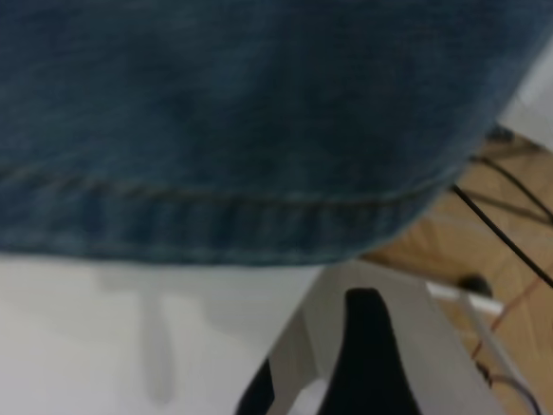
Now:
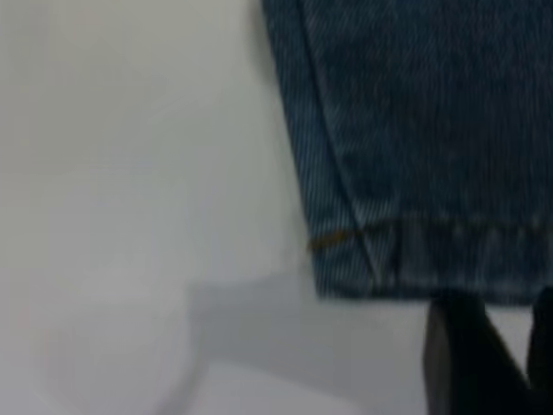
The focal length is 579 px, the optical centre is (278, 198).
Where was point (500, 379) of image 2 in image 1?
on the gripper
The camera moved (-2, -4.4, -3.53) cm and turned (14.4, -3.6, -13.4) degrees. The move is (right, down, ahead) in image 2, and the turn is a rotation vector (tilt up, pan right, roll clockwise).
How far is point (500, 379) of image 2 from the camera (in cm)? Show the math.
Match in image 1: it moves with the camera, so can't triangulate
Estimated depth ≈ 9.3 cm
